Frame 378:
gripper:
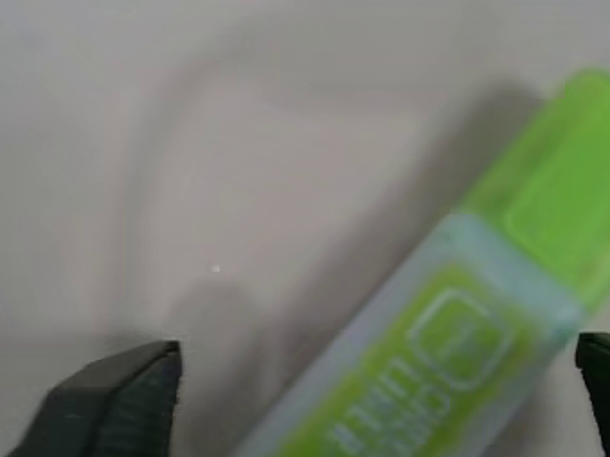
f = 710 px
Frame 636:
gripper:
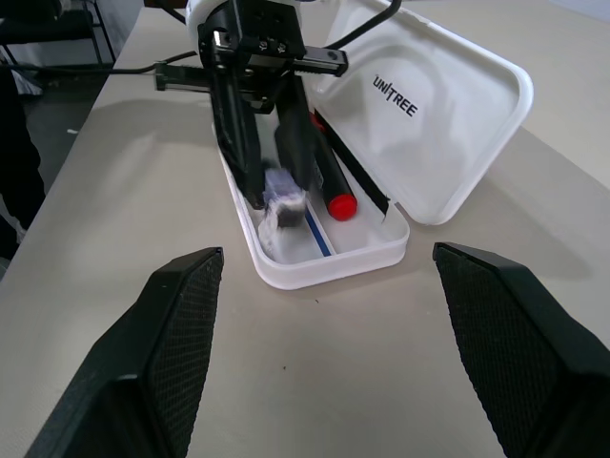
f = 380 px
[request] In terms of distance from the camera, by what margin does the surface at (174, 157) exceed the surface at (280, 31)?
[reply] 8.9cm
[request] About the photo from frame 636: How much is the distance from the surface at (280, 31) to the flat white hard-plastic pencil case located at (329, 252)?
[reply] 11.7cm
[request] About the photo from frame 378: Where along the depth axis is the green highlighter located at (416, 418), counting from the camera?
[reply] 9.1cm
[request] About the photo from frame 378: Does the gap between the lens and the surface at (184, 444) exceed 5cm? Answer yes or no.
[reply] yes
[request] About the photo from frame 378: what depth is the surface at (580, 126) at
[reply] 10.6cm
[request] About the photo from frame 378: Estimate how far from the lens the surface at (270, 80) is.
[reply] 12.6cm
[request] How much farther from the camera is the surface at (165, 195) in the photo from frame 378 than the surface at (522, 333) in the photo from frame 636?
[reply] 5.3cm
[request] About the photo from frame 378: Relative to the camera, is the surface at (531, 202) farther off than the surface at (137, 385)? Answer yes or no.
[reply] yes
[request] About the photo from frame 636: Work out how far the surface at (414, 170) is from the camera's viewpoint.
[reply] 22.0cm
